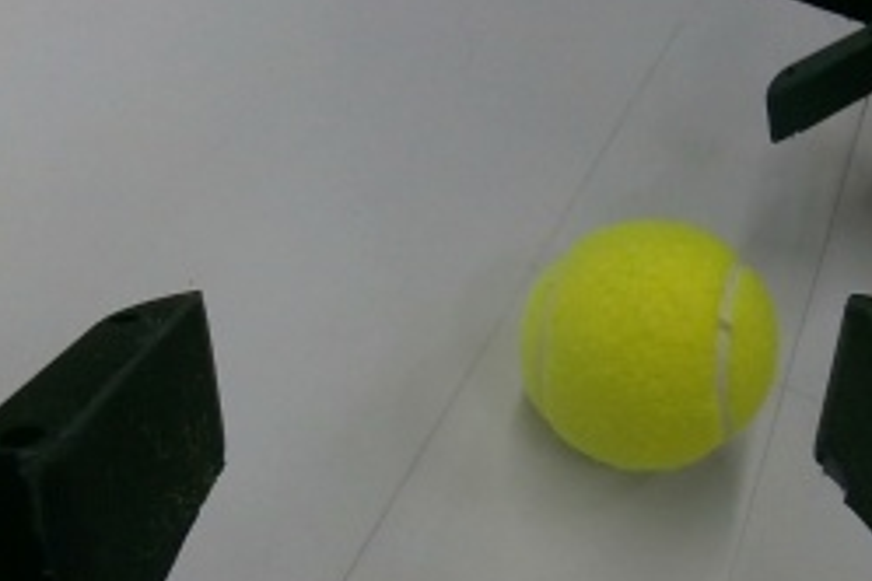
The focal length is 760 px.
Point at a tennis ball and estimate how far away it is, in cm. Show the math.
Position in the image: (649, 316)
Endpoints: (523, 344), (775, 344)
Size in pixels = 775 - 523 = 252 px
Actual size ≈ 6.2 cm
Distance from the camera = focal length * actual size / size in pixels = 760 * 6.2 / 252 = 18.7 cm
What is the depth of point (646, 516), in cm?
21.7
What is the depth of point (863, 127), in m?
0.342
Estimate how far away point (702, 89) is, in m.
0.340
